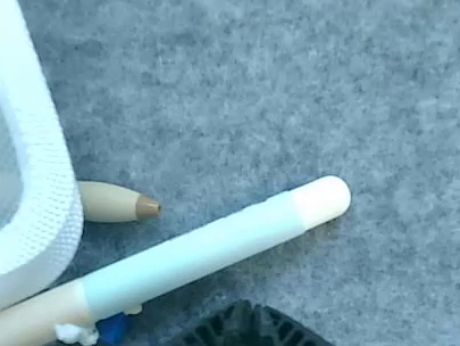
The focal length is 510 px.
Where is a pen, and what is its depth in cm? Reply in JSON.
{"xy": [166, 266], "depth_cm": 13.0}
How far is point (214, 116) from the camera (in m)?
0.15
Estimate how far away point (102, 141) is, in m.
0.15
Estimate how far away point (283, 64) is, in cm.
15.1
